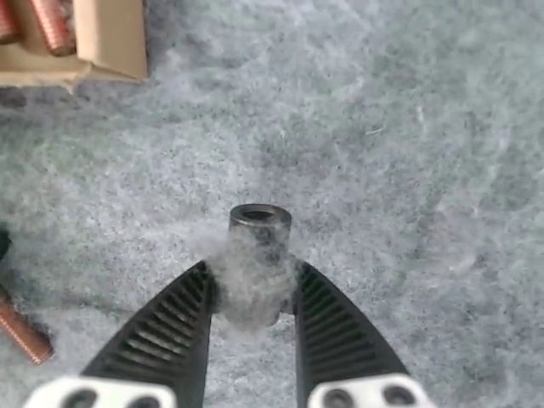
**Question:** Depth estimate for the spot at (184,16), please. Tell me briefly.
**Answer:** Somewhere near 0.132 m.

**Question:** Measure the spot at (208,31) to the spot at (329,376), straight line. Tell me briefly.
**Answer:** Straight line: 0.115 m.

**Question:** Let me know the depth of the spot at (377,210). Tell me briefly.
**Answer:** Maybe 0.142 m.

**Question:** Seen from the camera, which is farther off, the spot at (329,376) or the spot at (127,223)? Tell me briefly.
**Answer:** Probably the spot at (127,223).

**Question:** how far apart the spot at (448,307) and the spot at (127,223)
Tell me briefly.
**Answer:** They're about 0.126 m apart.

**Question:** Given 0.3 m, is the spot at (70,127) nearer the camera than that? Answer yes or no.
**Answer:** Yes.

**Question:** distance the spot at (184,16) and the spot at (377,210)
Tell me briefly.
**Answer:** Close to 0.097 m.

**Question:** What distance separates the spot at (448,307) from the camera? Tell me briefly.
**Answer:** 0.147 m, roughly.

